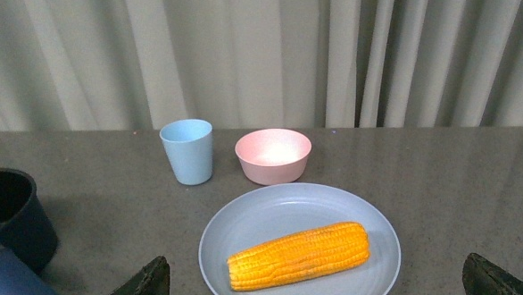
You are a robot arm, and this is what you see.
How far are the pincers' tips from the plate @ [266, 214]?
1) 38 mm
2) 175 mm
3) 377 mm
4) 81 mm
3

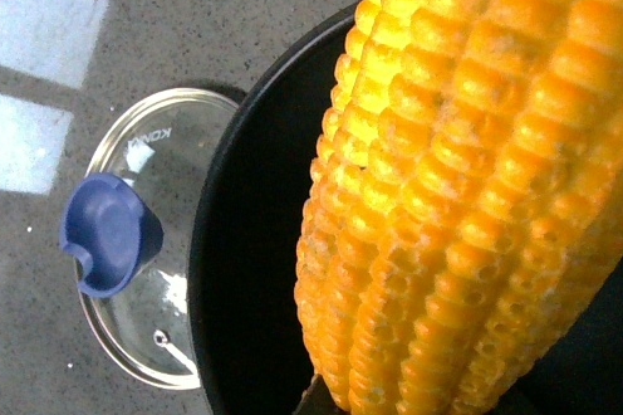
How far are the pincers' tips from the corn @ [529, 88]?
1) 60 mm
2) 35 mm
1

